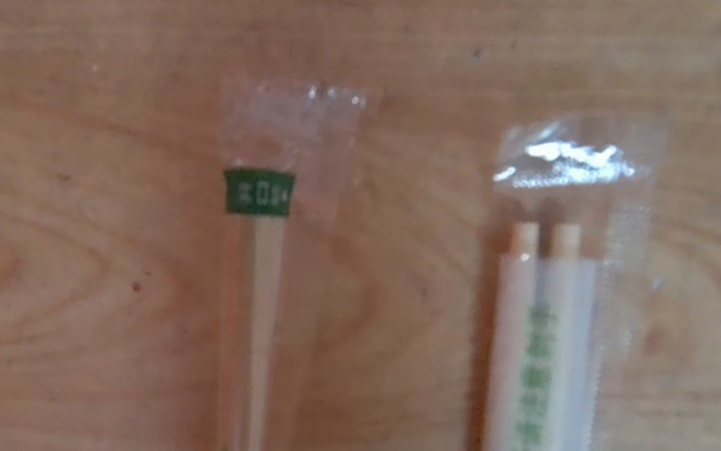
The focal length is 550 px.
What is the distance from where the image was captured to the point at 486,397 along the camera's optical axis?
98 mm

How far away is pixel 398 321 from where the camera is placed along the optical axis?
3.80 inches

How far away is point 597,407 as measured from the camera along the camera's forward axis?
0.322 feet

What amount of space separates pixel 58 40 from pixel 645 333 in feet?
0.355

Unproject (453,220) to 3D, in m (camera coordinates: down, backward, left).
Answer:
(0.000, -0.096, -0.014)

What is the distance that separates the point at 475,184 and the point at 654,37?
30 millimetres

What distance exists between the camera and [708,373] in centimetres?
9.9

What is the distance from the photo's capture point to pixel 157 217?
94 millimetres

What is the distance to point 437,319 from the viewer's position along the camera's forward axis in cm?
9.7

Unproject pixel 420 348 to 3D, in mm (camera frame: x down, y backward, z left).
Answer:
(20, -97, -9)

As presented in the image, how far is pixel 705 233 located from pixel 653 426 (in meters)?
0.029

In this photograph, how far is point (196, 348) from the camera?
9.5 cm

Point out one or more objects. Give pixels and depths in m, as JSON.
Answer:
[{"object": "paired disposable chopsticks", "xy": [255, 352], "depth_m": 0.094}]

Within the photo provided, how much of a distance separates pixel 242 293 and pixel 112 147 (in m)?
0.034

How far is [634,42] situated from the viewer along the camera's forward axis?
9.6 centimetres
